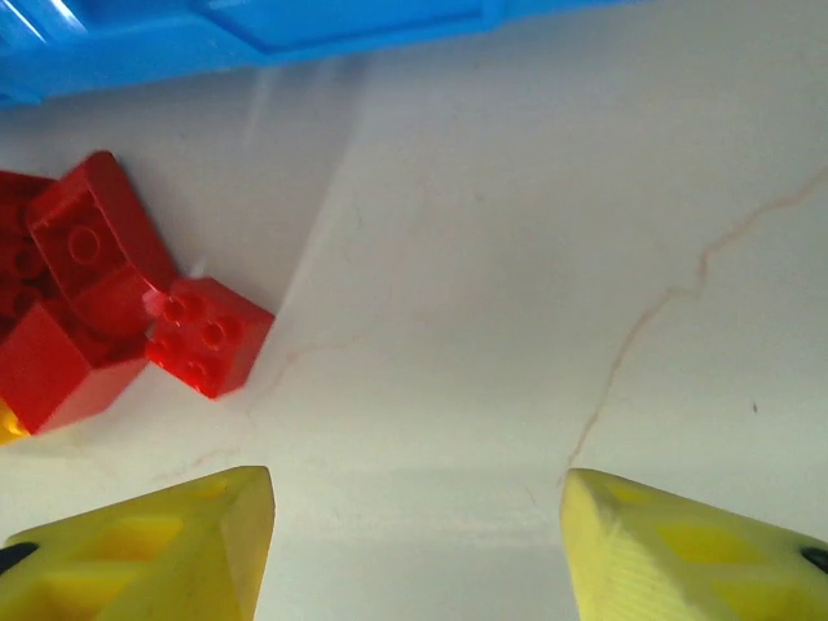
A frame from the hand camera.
tcp to the red studded plastic brick near (211, 330) along the approach axis, how far Answer: 3.0 inches
how far sideways is the red studded plastic brick near (211, 330) from the tool tip Answer: left 2.7 inches
Work out how much the end effector should move sideways and vertically to point at the translucent blue plastic tray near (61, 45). Answer: left 3.7 inches; up 2.9 inches
How far does the hand need to go straight ahead to be even with the translucent blue plastic tray? Answer: 3.2 inches
